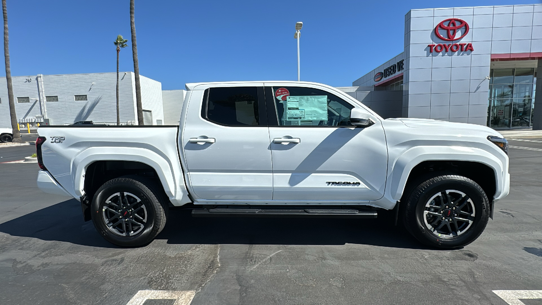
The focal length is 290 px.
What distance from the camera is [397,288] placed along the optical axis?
258 cm

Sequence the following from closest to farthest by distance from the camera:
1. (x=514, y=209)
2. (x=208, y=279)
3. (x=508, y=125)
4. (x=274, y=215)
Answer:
(x=208, y=279) → (x=274, y=215) → (x=514, y=209) → (x=508, y=125)

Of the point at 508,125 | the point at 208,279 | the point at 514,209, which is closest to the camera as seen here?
the point at 208,279

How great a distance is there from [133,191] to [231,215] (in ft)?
3.90

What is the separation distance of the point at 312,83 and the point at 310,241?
196 cm

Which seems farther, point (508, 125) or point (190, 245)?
point (508, 125)

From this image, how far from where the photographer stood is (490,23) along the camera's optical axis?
62.9 feet

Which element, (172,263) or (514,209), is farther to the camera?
(514,209)

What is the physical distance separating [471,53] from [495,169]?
69.2 feet

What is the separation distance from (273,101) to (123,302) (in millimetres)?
2481

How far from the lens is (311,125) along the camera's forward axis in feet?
10.9

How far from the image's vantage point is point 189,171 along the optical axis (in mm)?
3340

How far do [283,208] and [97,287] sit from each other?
2003mm

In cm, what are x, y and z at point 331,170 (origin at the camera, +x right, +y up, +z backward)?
(69, -20, -324)

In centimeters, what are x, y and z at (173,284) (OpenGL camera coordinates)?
(-91, -124, -268)

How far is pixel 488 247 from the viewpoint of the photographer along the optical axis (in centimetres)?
336

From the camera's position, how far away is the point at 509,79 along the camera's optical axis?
78.8 ft

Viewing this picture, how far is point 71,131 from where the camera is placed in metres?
3.41

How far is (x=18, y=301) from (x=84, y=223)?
201cm

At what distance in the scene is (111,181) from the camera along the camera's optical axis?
342cm

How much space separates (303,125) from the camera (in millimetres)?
3316

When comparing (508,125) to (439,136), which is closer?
(439,136)

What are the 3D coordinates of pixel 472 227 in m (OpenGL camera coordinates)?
(2.29, -0.85, -3.24)
